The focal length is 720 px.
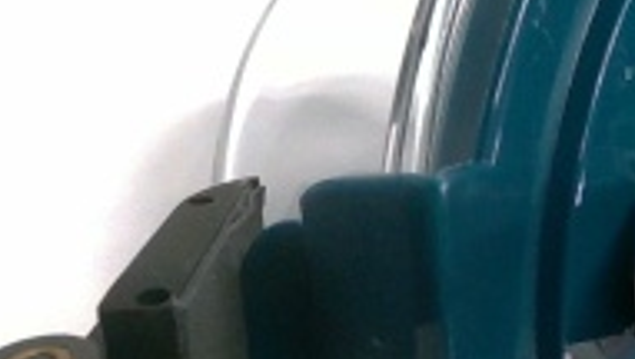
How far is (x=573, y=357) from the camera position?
0.320ft

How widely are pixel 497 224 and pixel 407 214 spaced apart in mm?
12

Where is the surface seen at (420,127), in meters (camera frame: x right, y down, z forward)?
(0.013, -0.006, 0.091)

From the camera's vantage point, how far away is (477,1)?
90 millimetres

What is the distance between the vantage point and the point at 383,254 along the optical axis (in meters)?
0.083

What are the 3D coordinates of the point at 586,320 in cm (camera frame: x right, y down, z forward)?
(3.9, 2.0, 9.8)

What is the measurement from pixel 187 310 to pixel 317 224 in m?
0.020

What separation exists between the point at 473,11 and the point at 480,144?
0.017 m

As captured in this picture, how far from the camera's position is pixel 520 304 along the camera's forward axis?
88 millimetres

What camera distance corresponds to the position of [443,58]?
0.091 metres

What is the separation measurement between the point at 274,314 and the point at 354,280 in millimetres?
16

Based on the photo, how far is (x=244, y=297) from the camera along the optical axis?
0.317ft

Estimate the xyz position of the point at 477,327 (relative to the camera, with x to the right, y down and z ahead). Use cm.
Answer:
(1.9, 1.7, 8.3)

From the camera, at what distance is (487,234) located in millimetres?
83

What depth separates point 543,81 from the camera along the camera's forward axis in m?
0.089

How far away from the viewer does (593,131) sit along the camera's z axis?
9.4 centimetres

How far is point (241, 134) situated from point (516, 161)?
0.088 metres
